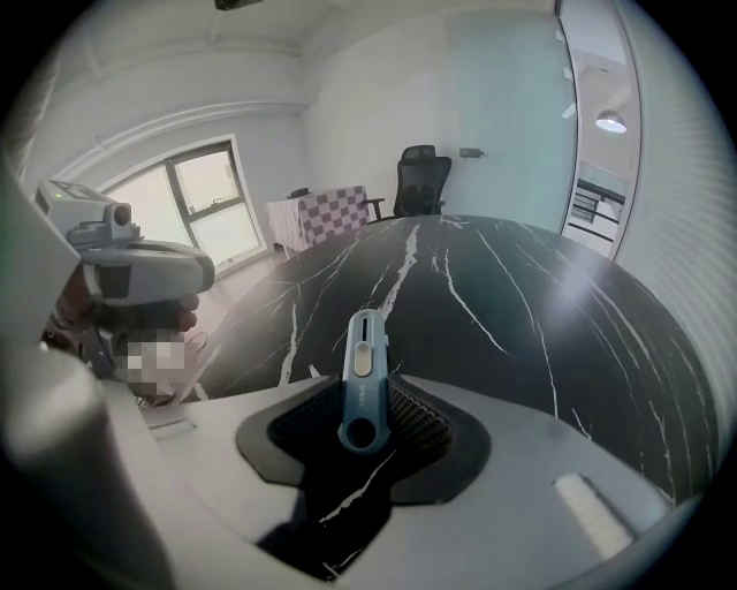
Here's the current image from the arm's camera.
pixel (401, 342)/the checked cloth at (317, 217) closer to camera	Pixel (401, 342).
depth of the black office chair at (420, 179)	1.41 m.
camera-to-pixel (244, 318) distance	0.20 m.
